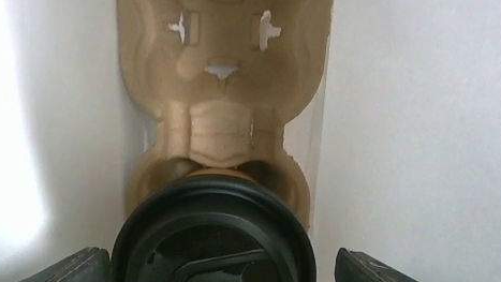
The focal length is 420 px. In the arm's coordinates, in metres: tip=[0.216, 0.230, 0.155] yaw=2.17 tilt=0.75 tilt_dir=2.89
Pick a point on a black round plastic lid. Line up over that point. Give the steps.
Black round plastic lid: at (215, 265)
Where the gripper would land: (214, 239)
Offset right in the picture ~ -0.010 m
Offset up in the picture ~ 0.001 m
Picture right, in the arm's axes = (cos(yaw), sin(yaw)) = (cos(2.17), sin(2.17)) = (-0.564, 0.826)
Picture up, in the arm's axes = (-sin(yaw), cos(yaw)) = (-0.826, -0.564)
Move = offset right * picture right + offset up * picture up = -0.010 * (-0.564, 0.826) + 0.001 * (-0.826, -0.564) = (0.005, -0.009) m
Goal = tip + move = (0.216, 0.230) + (0.005, -0.009) = (0.221, 0.221) m
Distance to move = sqrt(0.005**2 + (-0.009)**2) = 0.010 m
Lined up before moving (within 0.02 m)? 0.010 < 0.02, so yes
